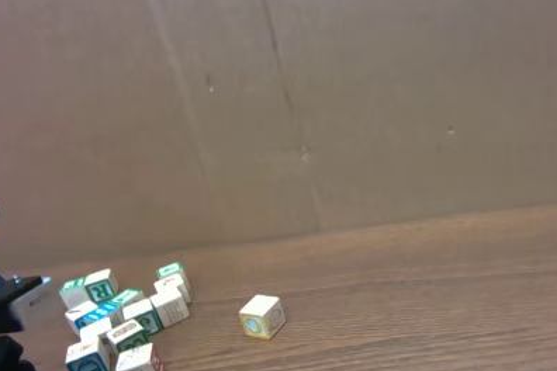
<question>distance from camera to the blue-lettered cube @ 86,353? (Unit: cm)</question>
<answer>43.2 cm</answer>
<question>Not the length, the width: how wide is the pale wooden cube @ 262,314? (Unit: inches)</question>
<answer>1.8 in</answer>
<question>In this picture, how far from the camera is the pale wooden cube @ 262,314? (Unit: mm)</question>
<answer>433 mm</answer>
